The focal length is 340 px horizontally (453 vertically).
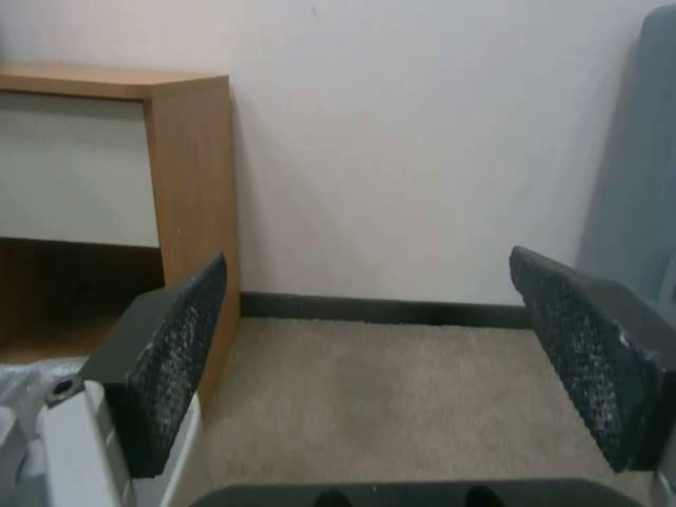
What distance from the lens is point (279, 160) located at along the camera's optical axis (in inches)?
30.74

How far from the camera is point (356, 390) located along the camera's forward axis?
714 millimetres

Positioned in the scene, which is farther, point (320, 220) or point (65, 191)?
point (320, 220)

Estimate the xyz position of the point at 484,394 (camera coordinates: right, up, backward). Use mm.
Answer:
(315, -228, -733)

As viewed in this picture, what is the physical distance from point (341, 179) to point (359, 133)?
0.288ft

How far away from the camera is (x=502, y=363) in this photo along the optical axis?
0.825 metres

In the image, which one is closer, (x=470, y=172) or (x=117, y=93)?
(x=117, y=93)

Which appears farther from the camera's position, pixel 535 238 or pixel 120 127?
pixel 535 238

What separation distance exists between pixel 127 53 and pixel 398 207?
640mm

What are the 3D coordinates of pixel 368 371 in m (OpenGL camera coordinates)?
(0.067, -0.196, -0.761)

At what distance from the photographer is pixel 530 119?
2.515 feet

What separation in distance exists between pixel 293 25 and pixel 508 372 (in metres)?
0.754

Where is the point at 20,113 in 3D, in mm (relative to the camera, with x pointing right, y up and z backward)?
(-402, 133, -430)

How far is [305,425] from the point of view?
63.9cm

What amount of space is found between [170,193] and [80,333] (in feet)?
1.323

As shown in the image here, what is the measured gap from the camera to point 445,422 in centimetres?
66.7

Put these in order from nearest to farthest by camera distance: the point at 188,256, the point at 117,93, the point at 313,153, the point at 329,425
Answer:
the point at 117,93 → the point at 188,256 → the point at 329,425 → the point at 313,153

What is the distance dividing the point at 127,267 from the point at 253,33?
521mm

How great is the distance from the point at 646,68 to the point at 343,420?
2.681 ft

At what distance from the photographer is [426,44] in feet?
2.353

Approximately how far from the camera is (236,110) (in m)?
0.746

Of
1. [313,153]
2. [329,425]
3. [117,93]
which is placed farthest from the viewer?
[313,153]

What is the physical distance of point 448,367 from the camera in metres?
0.794
